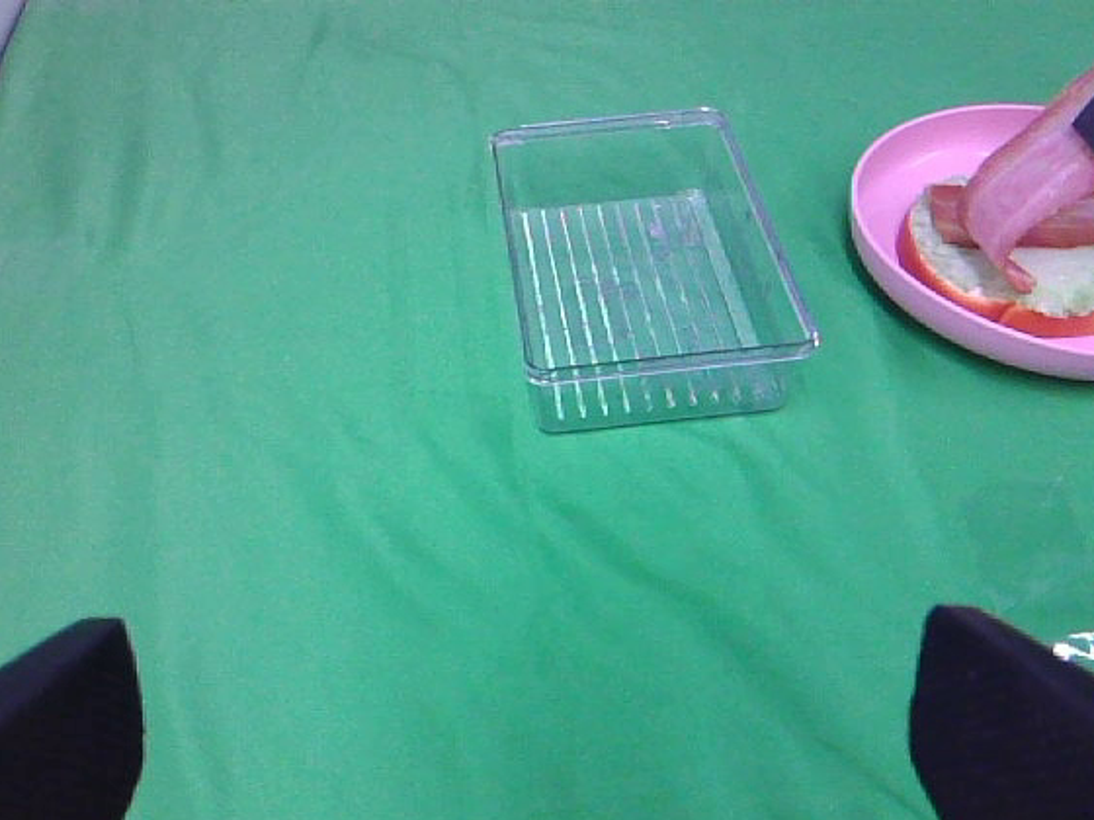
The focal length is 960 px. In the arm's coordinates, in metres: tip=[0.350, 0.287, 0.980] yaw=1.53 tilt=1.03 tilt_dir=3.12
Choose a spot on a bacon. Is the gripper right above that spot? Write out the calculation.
Bacon: pixel (1044, 166)
Spot straight below the gripper: below the picture
Gap right in the picture: about 0.237 m
Gap up in the picture: about 0.322 m
Picture right, in the arm's axes = (cos(yaw), sin(yaw)) = (cos(1.53), sin(1.53)) = (0.041, 0.999)
Picture up, in the arm's axes = (-sin(yaw), cos(yaw)) = (-0.999, 0.041)
Move = gap right * picture right + gap up * picture up = 0.237 * (0.041, 0.999) + 0.322 * (-0.999, 0.041) = (-0.312, 0.250) m
Goal = tip + move = (0.350, 0.287) + (-0.312, 0.250) = (0.038, 0.537) m
Distance to move = sqrt((-0.312)^2 + 0.250^2) = 0.400 m
Lined up (within 0.02 m)? 0.400 >= 0.02, so no
